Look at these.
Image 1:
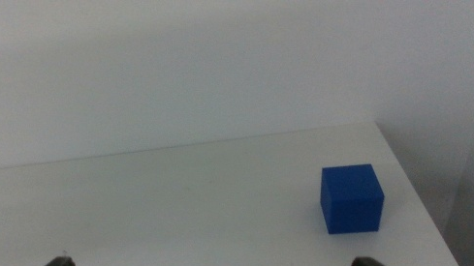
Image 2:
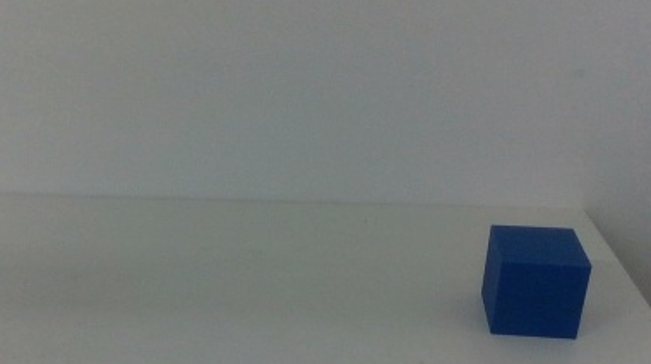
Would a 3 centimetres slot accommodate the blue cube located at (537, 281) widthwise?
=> No.
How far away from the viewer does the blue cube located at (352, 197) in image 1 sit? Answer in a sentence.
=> The blue cube located at (352, 197) in image 1 is at a depth of 43.8 centimetres.
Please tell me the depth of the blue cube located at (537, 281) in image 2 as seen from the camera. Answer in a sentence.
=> From where the picture was taken, the blue cube located at (537, 281) in image 2 is about 45.5 centimetres away.
